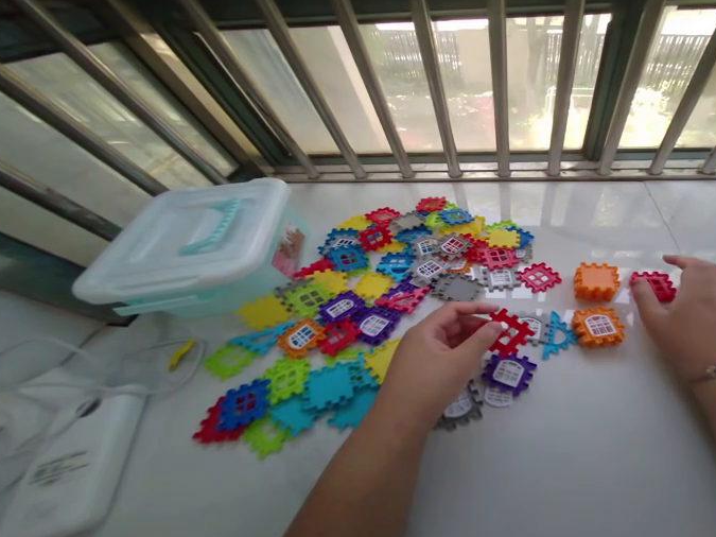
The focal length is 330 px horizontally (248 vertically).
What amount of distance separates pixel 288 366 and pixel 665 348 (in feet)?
1.413

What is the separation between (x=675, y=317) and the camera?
257 mm

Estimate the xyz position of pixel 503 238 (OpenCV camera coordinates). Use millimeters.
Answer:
(213, -57, 470)

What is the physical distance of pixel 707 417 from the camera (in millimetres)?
232

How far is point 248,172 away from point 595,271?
2.513ft

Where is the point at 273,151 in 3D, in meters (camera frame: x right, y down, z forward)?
(-0.172, -0.337, 0.800)

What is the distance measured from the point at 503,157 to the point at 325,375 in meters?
0.512

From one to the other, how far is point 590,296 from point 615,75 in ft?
1.523

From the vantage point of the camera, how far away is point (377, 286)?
511 mm

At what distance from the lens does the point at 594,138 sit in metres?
0.477

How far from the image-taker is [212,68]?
65.1 centimetres

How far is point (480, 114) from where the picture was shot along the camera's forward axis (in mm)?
3574

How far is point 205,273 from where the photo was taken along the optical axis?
0.446 m

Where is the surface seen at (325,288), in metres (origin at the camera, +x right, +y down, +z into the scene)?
(-0.038, 0.033, 0.524)

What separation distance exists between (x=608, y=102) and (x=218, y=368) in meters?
0.760

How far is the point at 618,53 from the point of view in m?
0.336

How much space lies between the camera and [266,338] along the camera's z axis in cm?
52.0
